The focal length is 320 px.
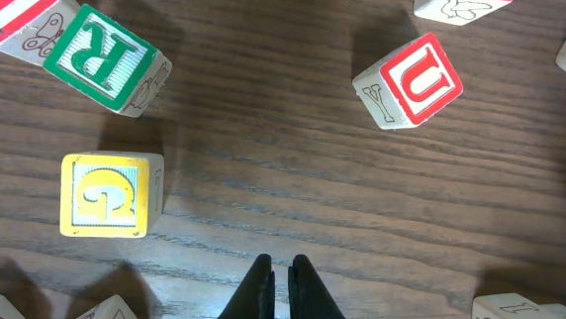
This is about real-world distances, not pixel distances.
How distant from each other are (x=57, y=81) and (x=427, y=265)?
0.666ft

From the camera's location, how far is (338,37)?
0.158 meters

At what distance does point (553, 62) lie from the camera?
18.1cm

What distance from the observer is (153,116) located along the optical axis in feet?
0.478

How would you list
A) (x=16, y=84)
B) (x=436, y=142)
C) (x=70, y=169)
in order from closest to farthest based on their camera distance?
(x=70, y=169), (x=16, y=84), (x=436, y=142)

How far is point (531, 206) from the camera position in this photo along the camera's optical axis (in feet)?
0.605

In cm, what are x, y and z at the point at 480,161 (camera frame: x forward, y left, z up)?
(17.7, -10.8, -0.1)

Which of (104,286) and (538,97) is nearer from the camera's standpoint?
(104,286)

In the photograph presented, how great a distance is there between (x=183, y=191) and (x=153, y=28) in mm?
75

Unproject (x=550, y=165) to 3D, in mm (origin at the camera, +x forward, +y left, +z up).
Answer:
(185, -154, -4)

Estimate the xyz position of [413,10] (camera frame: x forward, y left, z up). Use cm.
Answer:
(16.4, -6.6, 7.6)

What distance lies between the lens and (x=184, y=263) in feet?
0.501

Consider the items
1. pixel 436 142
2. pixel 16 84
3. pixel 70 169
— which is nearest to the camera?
pixel 70 169

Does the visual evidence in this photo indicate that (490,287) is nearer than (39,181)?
No

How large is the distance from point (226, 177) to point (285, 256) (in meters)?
0.049

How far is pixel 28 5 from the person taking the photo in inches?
4.23

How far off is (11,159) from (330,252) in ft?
0.501

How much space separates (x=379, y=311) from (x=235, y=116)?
0.127m

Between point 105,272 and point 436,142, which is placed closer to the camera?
point 105,272

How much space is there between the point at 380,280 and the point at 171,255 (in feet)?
0.355

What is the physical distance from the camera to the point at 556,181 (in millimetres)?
186

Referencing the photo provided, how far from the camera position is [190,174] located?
0.150 meters

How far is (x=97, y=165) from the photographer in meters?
0.115
